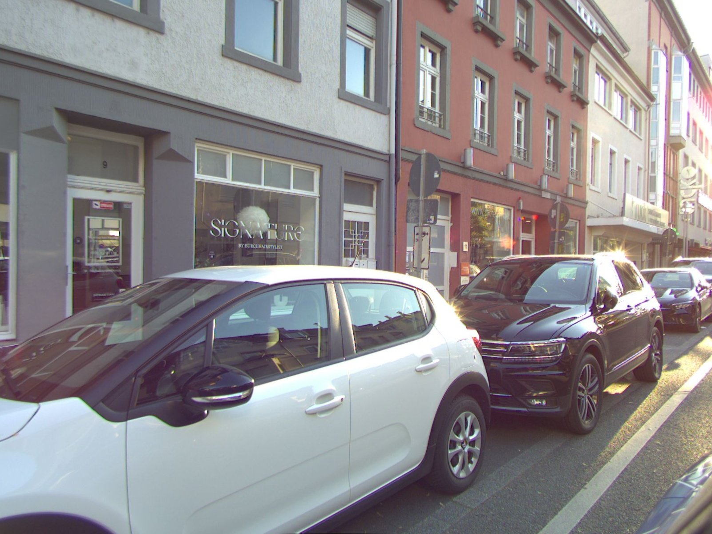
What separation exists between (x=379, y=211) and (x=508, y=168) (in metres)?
5.51

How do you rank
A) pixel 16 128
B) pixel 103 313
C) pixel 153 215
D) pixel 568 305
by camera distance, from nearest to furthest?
pixel 103 313, pixel 568 305, pixel 16 128, pixel 153 215

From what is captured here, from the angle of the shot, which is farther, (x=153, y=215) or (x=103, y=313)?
(x=153, y=215)

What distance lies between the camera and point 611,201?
19.8 meters

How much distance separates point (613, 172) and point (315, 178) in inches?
715

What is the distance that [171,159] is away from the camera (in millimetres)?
5957

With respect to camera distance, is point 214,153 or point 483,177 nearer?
point 214,153

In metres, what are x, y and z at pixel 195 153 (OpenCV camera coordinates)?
(-2.29, -1.56, 6.19)

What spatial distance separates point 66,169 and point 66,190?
0.81ft

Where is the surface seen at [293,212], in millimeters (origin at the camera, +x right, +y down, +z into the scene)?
(-1284, -1053, 8904)

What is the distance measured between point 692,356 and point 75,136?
9.82 m

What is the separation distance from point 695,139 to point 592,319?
129 ft

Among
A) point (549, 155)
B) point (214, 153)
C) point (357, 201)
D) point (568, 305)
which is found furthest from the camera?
point (549, 155)

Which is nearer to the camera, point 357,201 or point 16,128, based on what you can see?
point 16,128

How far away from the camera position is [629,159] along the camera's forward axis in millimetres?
22390

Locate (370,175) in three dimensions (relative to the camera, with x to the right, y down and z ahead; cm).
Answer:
(28, -173, 872)

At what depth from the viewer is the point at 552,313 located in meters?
4.14

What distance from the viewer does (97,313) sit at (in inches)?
99.3

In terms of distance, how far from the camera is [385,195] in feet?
29.5

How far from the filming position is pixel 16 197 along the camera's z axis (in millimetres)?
4677

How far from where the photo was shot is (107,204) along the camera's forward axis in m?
5.83

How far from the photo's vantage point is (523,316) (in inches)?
162

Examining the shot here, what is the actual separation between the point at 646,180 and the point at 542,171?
1362 centimetres
